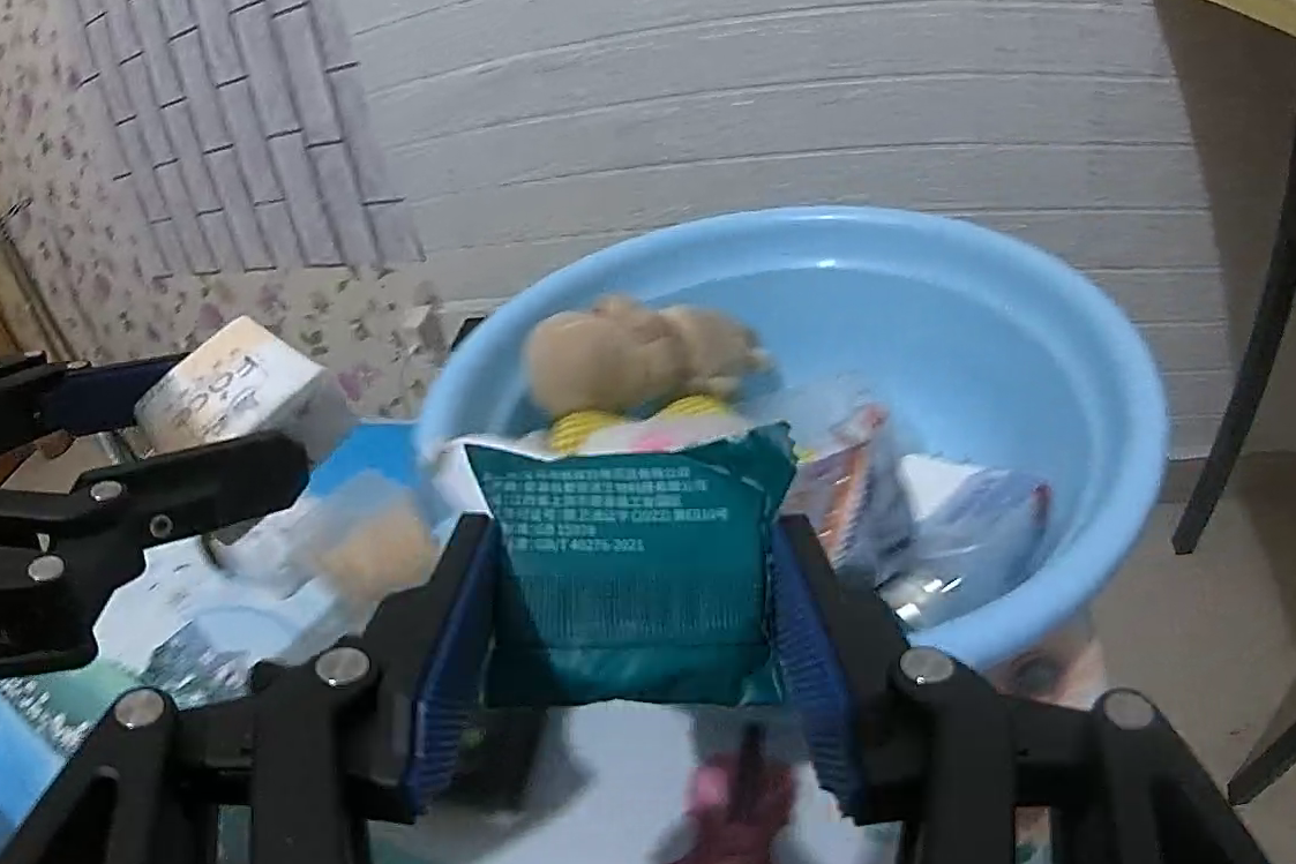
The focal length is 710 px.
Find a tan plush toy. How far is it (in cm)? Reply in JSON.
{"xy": [620, 355], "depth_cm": 27.1}
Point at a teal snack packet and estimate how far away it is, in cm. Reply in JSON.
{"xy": [632, 579], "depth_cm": 11.7}
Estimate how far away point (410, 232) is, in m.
0.903
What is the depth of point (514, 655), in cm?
11.3
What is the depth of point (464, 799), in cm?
20.2
